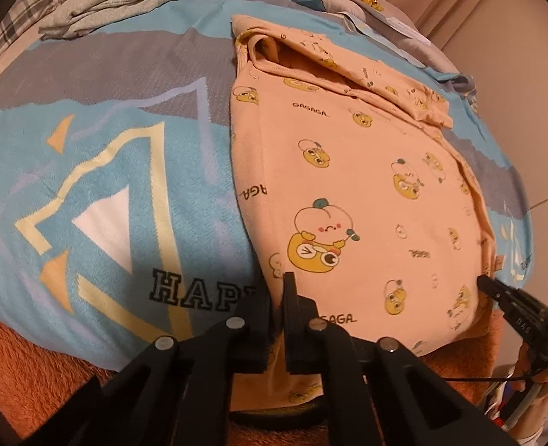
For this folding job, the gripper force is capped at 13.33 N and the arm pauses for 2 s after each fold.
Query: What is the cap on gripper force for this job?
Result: The gripper force is capped at 13.33 N.
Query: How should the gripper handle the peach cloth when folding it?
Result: Pinch it gently by an edge and move slowly so the fabric does not bunch up or stretch.
Query: How distant is the small peach-pink shirt seen at (x=357, y=185) from the spot at pixel (x=428, y=57)? Tell me briefly.
Result: Roughly 28.2 in in a straight line.
Query: How distant is the spot at pixel (x=225, y=137) from the spot at pixel (x=328, y=110)? Tell me briefly.
Result: Roughly 4.0 in in a straight line.
Query: In terms of distance from the camera, by what margin does the spot at pixel (x=233, y=74) exceed the spot at pixel (x=225, y=137)? Tell me briefly.
Result: 1.3 in, approximately.
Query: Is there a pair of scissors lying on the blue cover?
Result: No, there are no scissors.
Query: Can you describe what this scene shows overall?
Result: A peach-coloured cloth item with cartoon faces printed on it lies on a blue and grey patterned cover. Dark gripper parts reach in from the bottom and right edges. A fuzzy rust-orange textile shows around the lower part of the view.
Query: For this image, determine the depth of the small peach-pink shirt seen at (x=357, y=185). Tell me briefly.
Result: Approximately 6.2 in.
